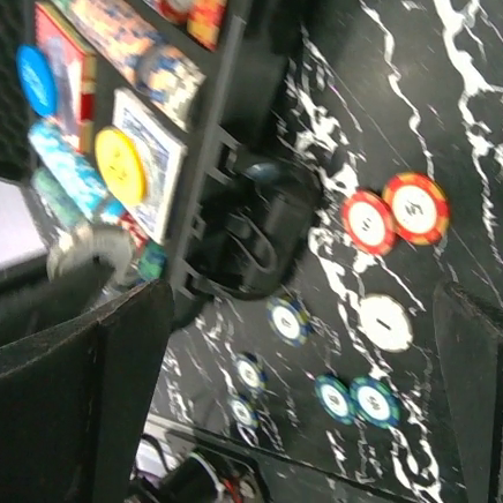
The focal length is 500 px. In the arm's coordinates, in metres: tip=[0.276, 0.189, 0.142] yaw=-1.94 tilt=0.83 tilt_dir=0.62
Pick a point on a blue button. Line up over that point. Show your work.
Blue button: at (35, 70)
Where the gripper would land: (492, 176)
Offset right in the picture: about -0.311 m
Offset up in the picture: about 0.028 m
Picture right, in the arm's axes = (cos(yaw), sin(yaw)) = (cos(-1.94), sin(-1.94)) = (-0.361, -0.933)
Picture up, in the arm's axes = (-sin(yaw), cos(yaw)) = (0.933, -0.361)
Move = offset right * picture right + offset up * picture up = -0.311 * (-0.361, -0.933) + 0.028 * (0.933, -0.361) = (0.138, 0.280) m
Goal = tip + move = (0.276, 0.189) + (0.138, 0.280) = (0.414, 0.469) m
Distance to move = sqrt(0.138^2 + 0.280^2) = 0.312 m
Lined up before the move (within 0.02 m)? 0.312 >= 0.02, so no
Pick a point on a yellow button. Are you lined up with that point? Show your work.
Yellow button: at (115, 154)
Where the gripper would land: (492, 176)
Offset right in the picture: about -0.218 m
Offset up in the picture: about -0.016 m (measured in the arm's xy plane; from this camera angle, the point appears above the landing spot)
Picture right, in the arm's axes = (cos(yaw), sin(yaw)) = (cos(-1.94), sin(-1.94)) = (-0.361, -0.933)
Picture up, in the arm's axes = (-sin(yaw), cos(yaw)) = (0.933, -0.361)
Move = offset right * picture right + offset up * picture up = -0.218 * (-0.361, -0.933) + (-0.016) * (0.933, -0.361) = (0.064, 0.209) m
Goal = tip + move = (0.276, 0.189) + (0.064, 0.209) = (0.340, 0.398) m
Distance to move = sqrt(0.064^2 + 0.209^2) = 0.219 m
Lined up (within 0.02 m)? 0.219 >= 0.02, so no
